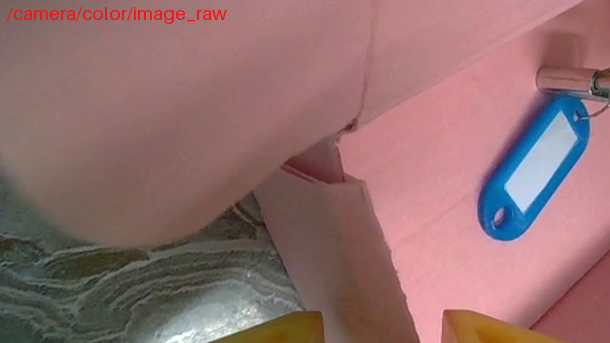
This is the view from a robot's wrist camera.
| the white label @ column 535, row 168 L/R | right |
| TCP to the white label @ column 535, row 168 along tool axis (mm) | 64 |
